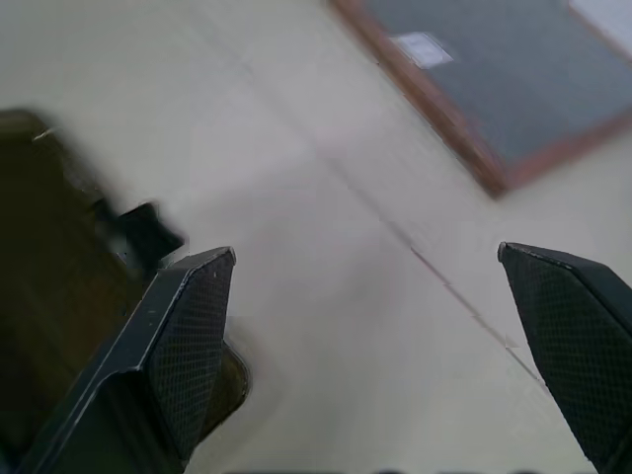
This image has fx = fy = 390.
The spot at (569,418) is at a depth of 75 mm.
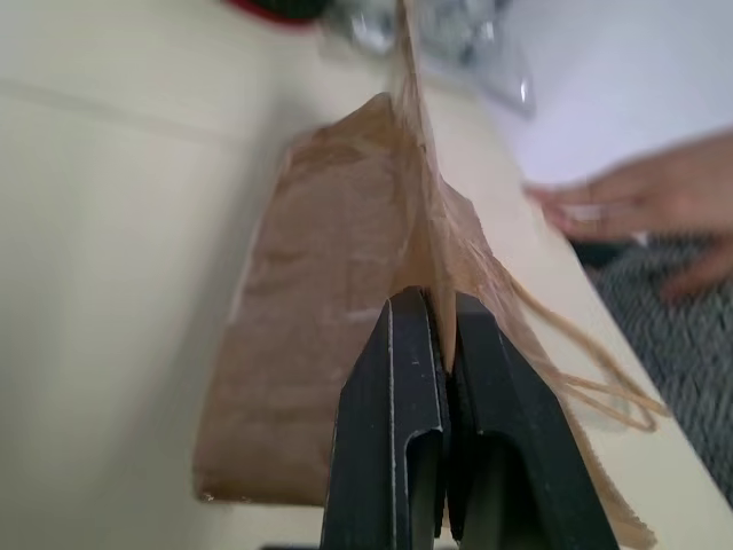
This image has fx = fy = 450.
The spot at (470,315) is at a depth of 73 mm.
